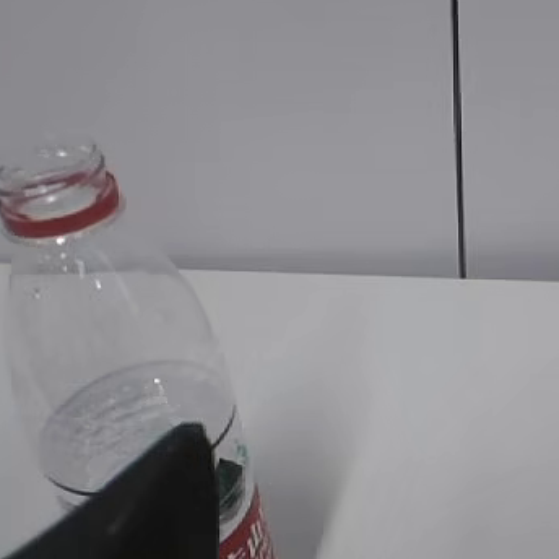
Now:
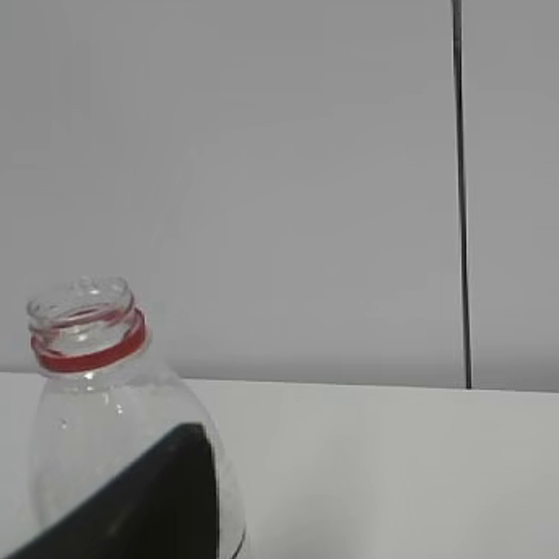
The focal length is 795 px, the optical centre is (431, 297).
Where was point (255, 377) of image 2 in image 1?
[245, 268]
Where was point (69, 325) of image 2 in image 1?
[35, 186]
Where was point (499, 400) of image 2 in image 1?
[494, 289]
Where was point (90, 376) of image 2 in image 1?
[61, 241]
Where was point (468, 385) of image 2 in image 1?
[463, 274]
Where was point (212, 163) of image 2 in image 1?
[190, 37]
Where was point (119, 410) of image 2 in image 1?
[97, 285]
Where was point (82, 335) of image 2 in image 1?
[50, 196]
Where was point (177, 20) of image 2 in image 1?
out of view
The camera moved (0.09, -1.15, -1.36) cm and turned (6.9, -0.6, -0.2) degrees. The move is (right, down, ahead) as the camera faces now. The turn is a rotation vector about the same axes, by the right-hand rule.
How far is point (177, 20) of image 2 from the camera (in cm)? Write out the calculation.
In image 1: out of view, so can't triangulate
Estimated depth ≈ 48.2 cm
